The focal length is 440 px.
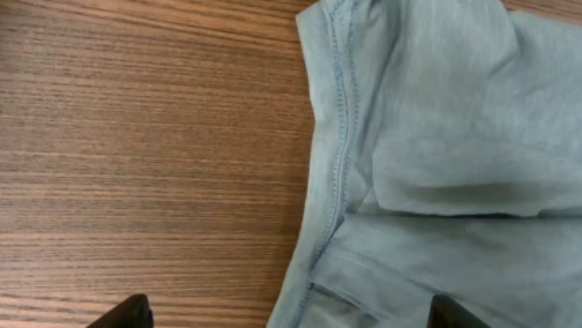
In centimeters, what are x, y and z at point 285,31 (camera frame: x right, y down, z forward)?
(-0.2, -5.7, 19.0)

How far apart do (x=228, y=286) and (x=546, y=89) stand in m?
0.19

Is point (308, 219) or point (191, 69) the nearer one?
point (191, 69)

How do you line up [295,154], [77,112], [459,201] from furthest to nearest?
[459,201] → [295,154] → [77,112]

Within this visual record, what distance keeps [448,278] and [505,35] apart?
0.420ft

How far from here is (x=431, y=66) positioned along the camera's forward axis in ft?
0.68

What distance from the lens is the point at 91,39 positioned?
6.89 inches

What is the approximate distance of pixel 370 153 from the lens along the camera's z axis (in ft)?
0.69

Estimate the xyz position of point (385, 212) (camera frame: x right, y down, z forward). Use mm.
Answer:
(47, 24, 219)

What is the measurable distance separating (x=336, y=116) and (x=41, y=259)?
0.14 m

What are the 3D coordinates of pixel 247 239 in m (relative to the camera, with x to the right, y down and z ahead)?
(-0.020, 0.036, 0.208)

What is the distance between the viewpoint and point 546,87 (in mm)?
222

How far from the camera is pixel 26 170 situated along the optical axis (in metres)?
0.18

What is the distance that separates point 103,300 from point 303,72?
0.14 meters

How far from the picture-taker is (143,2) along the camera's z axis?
0.577 feet

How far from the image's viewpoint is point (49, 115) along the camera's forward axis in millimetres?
178

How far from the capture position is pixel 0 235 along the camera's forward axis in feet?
0.61

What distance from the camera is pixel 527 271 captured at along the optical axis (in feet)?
0.81

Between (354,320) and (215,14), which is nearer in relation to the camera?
(215,14)

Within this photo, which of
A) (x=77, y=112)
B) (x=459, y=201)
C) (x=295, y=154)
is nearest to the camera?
(x=77, y=112)

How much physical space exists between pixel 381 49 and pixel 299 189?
7.5 centimetres

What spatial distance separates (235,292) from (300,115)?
0.09 metres

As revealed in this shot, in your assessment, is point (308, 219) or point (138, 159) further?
point (308, 219)
